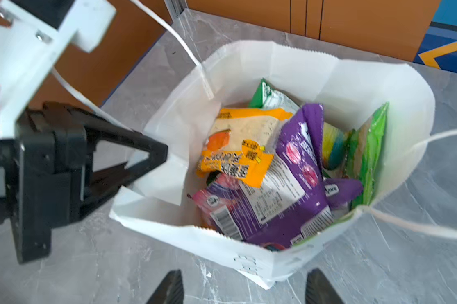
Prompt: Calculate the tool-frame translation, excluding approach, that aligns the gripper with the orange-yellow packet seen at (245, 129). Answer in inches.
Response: 0.2 inches right, 1.5 inches down

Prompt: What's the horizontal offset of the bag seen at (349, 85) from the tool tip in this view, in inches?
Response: 4.2 inches right

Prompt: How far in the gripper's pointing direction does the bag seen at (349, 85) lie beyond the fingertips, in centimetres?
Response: ~19.5 centimetres

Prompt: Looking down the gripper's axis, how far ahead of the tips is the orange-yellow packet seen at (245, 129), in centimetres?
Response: ~17.9 centimetres

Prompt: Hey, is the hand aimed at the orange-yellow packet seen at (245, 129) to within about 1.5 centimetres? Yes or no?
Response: no

